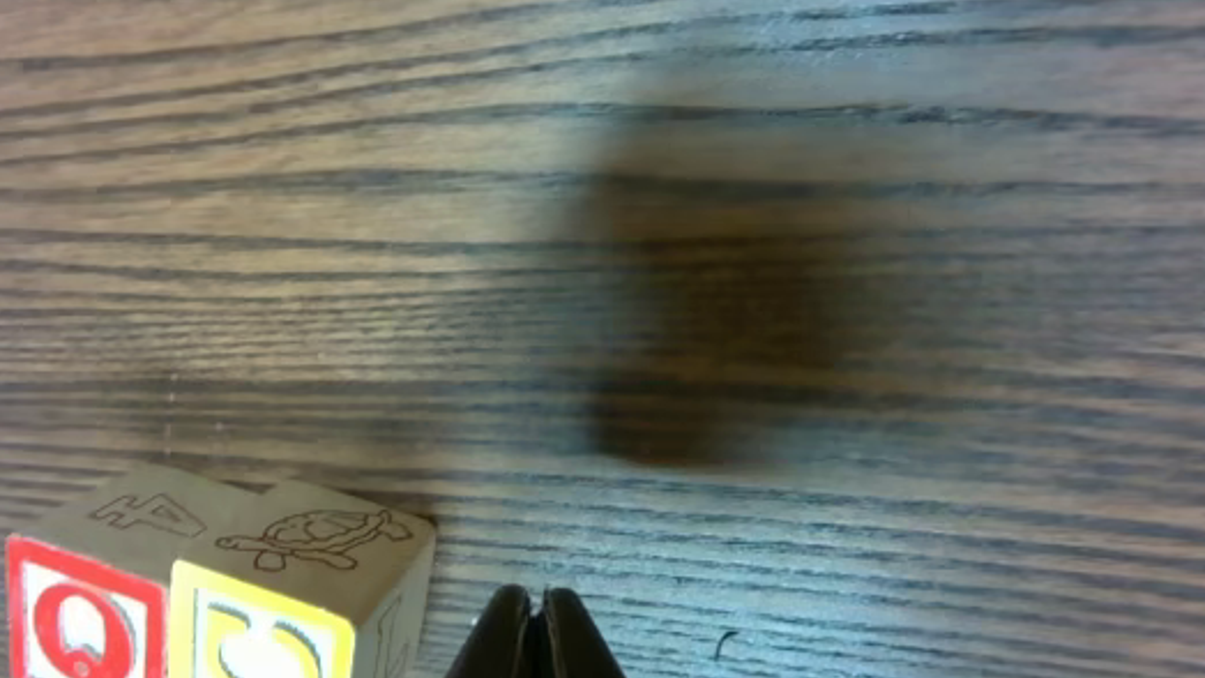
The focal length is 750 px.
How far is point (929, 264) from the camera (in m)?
0.100
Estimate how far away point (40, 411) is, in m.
0.147
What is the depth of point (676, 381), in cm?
11.3
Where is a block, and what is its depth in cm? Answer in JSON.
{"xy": [91, 561], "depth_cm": 11.4}
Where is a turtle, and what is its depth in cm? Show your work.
Position in the image: (316, 533)
Edge pixels: (217, 543), (411, 537)
Apparent size = √((411 - 217)² + (543 - 537)²) = 194 px
Physical size ≈ 3.0 cm
Distance from the camera = focal length · physical size / apparent size = 750 · 3.0 / 194 = 11.6 cm
